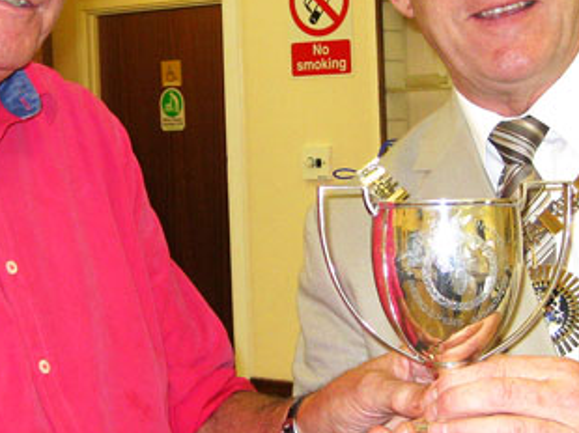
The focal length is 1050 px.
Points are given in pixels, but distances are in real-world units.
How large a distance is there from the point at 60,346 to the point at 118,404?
123mm

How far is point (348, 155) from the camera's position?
157 inches

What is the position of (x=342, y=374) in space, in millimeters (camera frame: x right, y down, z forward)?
(77, 227, 1521)

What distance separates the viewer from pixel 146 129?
599cm

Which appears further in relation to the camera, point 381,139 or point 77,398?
point 381,139

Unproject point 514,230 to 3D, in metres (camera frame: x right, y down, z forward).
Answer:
(0.26, 0.02, 1.23)

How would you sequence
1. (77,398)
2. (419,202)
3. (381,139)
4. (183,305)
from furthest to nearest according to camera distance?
(381,139) > (183,305) > (77,398) > (419,202)

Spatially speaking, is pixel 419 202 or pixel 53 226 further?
pixel 53 226

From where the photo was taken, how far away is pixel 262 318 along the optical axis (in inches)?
167

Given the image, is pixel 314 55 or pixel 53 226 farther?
pixel 314 55

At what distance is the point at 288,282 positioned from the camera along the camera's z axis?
417cm

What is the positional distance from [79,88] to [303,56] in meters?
2.35

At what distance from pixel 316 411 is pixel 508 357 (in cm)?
42

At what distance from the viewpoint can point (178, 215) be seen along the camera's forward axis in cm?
590

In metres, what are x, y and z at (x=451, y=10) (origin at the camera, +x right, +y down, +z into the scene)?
(0.24, -0.31, 1.53)

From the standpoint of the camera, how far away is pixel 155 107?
595 cm

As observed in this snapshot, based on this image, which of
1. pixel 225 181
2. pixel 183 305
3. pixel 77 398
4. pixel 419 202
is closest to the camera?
pixel 419 202

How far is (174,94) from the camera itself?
5886mm

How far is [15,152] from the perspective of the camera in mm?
1568

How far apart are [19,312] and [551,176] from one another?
2.52 ft

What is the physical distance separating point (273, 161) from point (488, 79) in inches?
107

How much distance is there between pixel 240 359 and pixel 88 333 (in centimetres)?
284

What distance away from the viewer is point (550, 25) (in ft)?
4.80
